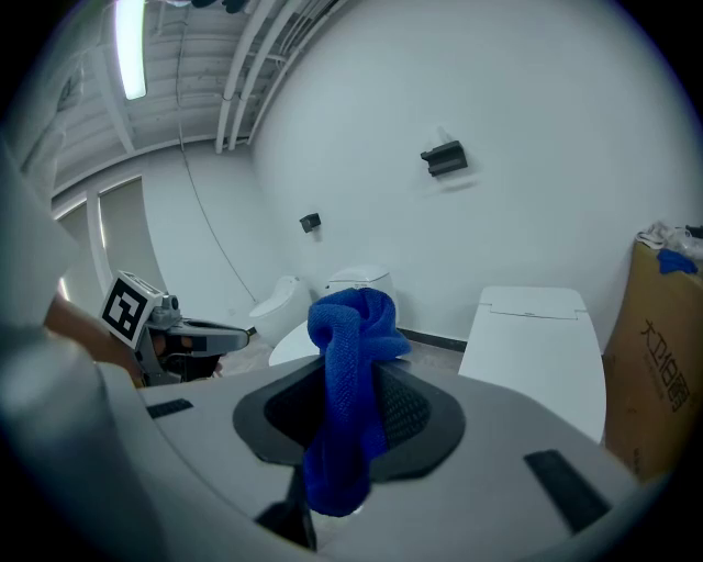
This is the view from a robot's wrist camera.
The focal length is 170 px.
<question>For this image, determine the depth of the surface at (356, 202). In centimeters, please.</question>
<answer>about 103cm</answer>
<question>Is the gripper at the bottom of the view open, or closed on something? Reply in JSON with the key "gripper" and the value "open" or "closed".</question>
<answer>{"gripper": "closed"}</answer>
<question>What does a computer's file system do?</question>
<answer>It organizes how files are stored, named and found on a storage device.</answer>
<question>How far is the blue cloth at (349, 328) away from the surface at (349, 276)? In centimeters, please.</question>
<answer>about 84cm</answer>
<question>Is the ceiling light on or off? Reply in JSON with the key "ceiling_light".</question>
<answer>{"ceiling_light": "on"}</answer>
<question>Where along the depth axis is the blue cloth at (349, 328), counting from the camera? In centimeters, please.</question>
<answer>about 9cm</answer>
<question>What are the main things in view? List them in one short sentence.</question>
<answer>In view are a blue cloth, white toilets, a cardboard box, dark wall-mounted holders and another gripper with a black-and-white marker.</answer>
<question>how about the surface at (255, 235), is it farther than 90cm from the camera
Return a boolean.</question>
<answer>true</answer>
